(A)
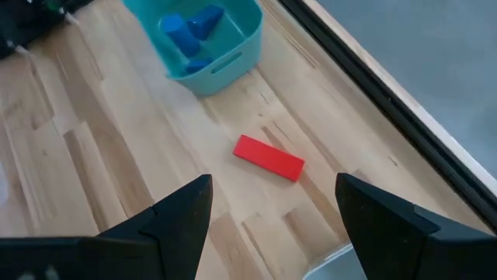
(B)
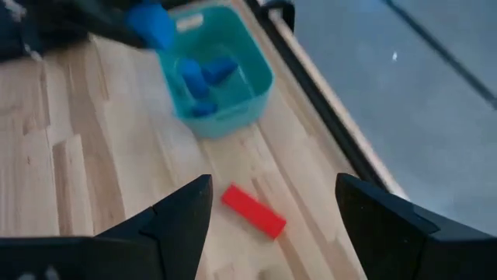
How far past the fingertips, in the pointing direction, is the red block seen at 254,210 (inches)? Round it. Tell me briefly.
Close to 7 inches.
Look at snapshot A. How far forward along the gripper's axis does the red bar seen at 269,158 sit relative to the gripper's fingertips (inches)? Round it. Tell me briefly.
8 inches more.
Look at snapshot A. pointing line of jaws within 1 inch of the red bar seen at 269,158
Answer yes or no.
No
